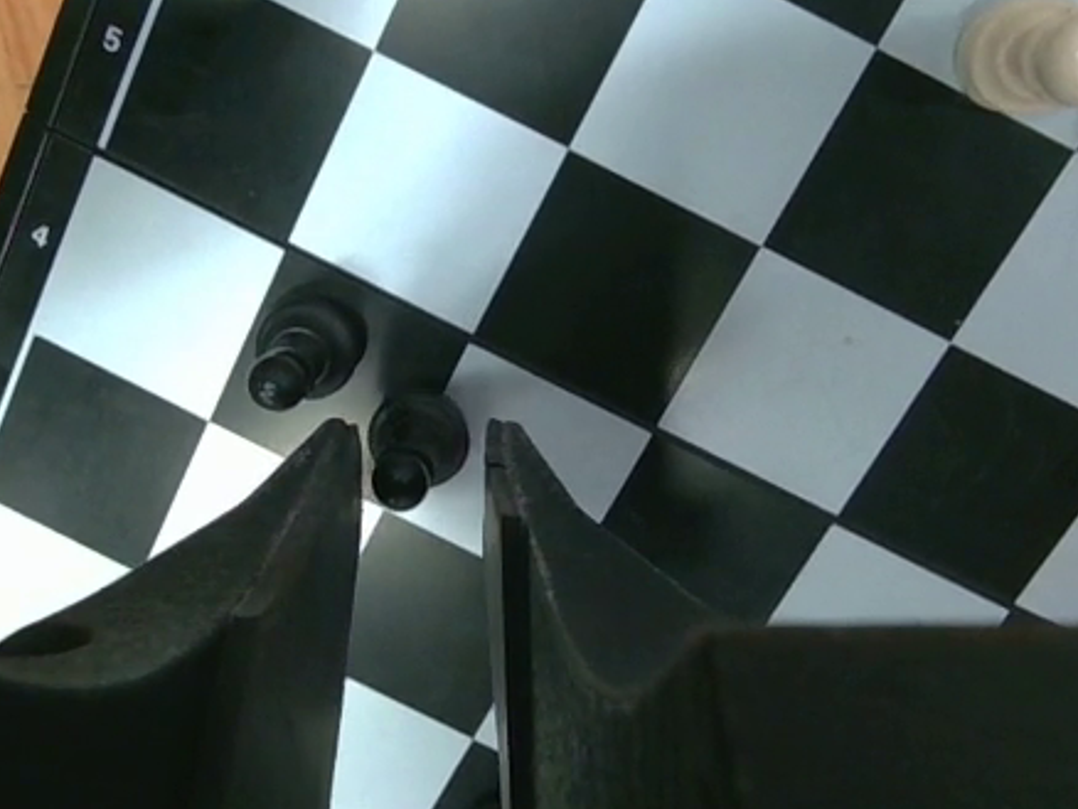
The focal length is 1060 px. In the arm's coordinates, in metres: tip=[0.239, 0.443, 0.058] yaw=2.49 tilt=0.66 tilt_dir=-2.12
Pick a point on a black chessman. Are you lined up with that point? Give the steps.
Black chessman: pixel (417, 424)
Where the gripper would land if it went straight down: (425, 433)
Error right in the picture ~ -0.001 m
Error up in the picture ~ 0.002 m
Picture right, in the arm's axes = (cos(yaw), sin(yaw)) = (cos(2.49), sin(2.49)) = (-0.795, 0.606)
Picture up, in the arm's axes = (-sin(yaw), cos(yaw)) = (-0.606, -0.795)
Move = error right * picture right + error up * picture up = -0.001 * (-0.795, 0.606) + 0.002 * (-0.606, -0.795) = (0.000, -0.002) m
Target = tip + move = (0.239, 0.443) + (0.000, -0.002) = (0.239, 0.441) m
Distance to move = sqrt(0.000**2 + (-0.002)**2) = 0.002 m
Lined up (within 0.02 m)? 0.002 < 0.02, so yes
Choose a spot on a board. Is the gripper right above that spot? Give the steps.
Board: pixel (953, 372)
Where the gripper would land if it went straight down: (425, 433)
Error right in the picture ~ 0.078 m
Error up in the picture ~ 0.009 m
Picture right, in the arm's axes = (cos(yaw), sin(yaw)) = (cos(2.49), sin(2.49)) = (-0.795, 0.606)
Picture up, in the arm's axes = (-sin(yaw), cos(yaw)) = (-0.606, -0.795)
Move = error right * picture right + error up * picture up = 0.078 * (-0.795, 0.606) + 0.009 * (-0.606, -0.795) = (-0.067, 0.040) m
Target = tip + move = (0.239, 0.443) + (-0.067, 0.040) = (0.172, 0.483) m
Distance to move = sqrt((-0.067)**2 + 0.040**2) = 0.078 m
Lined up (within 0.02 m)? 0.078 >= 0.02, so no
